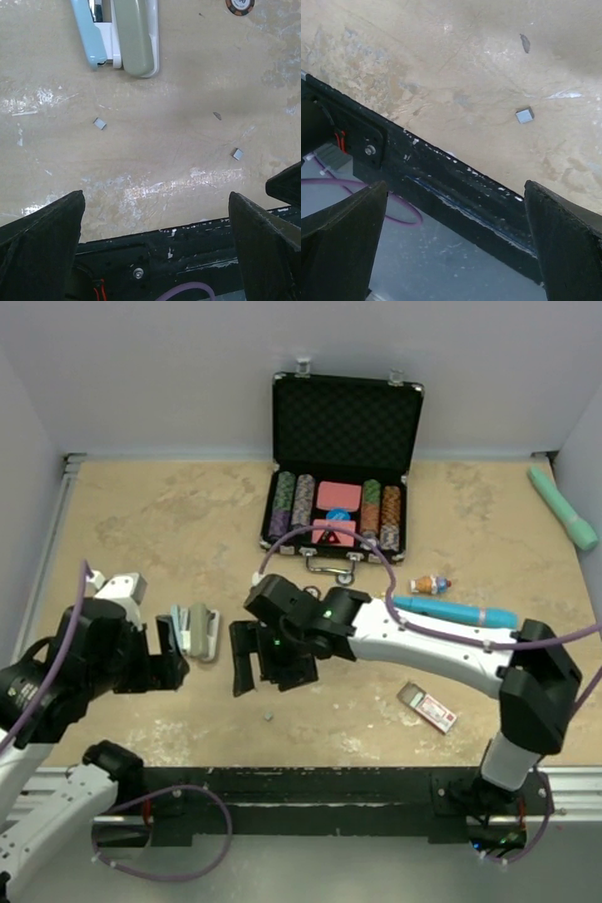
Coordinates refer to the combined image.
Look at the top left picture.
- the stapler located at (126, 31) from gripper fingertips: 20 centimetres
